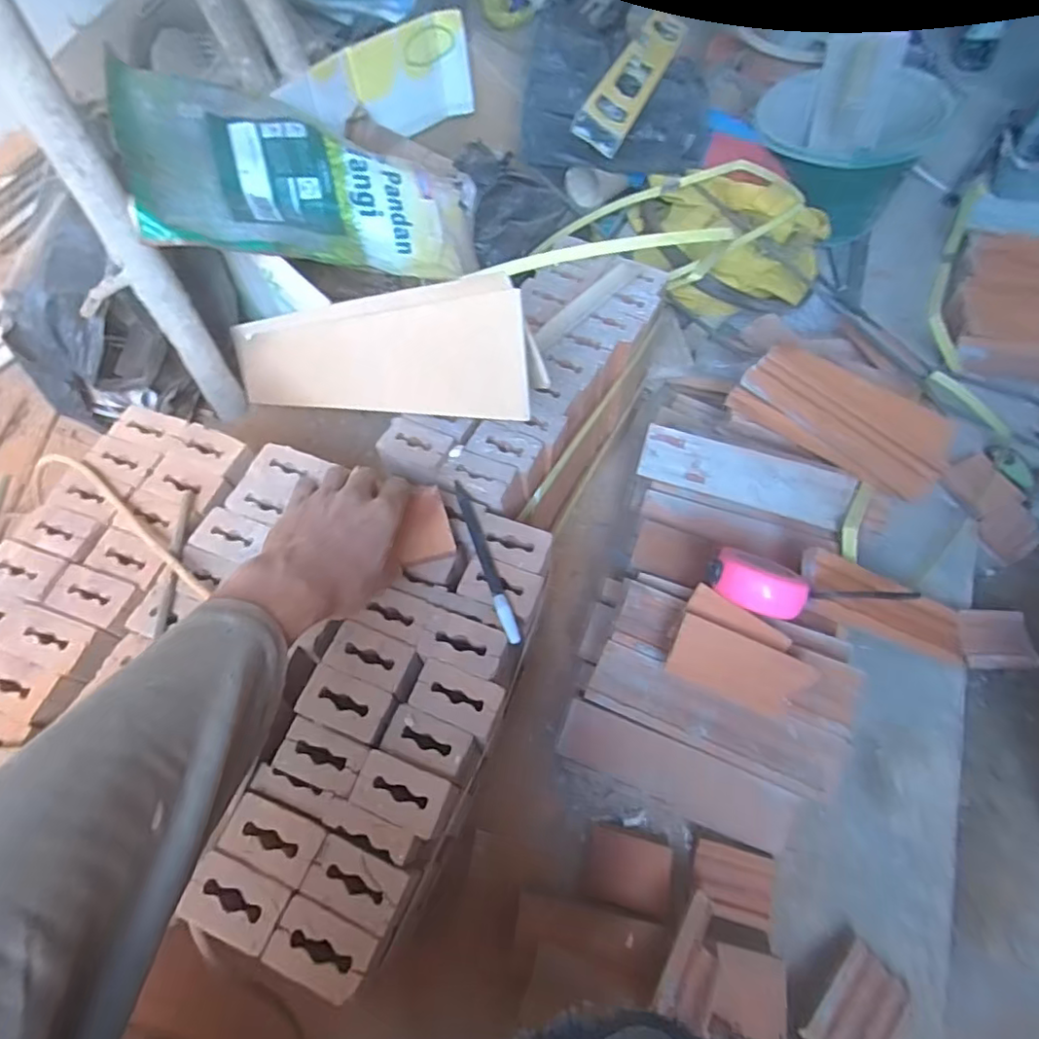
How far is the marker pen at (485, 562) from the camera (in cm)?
49.3
